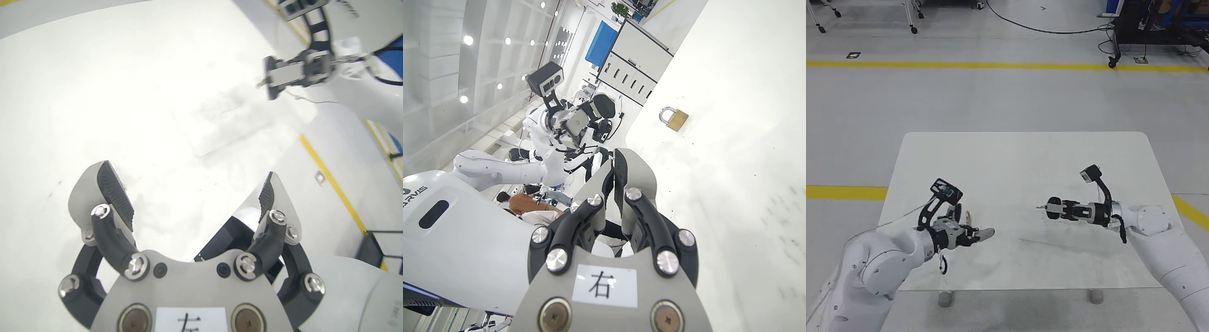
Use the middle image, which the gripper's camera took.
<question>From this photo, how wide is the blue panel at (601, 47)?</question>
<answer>21 centimetres.</answer>
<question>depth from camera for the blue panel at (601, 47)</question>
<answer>172 centimetres.</answer>
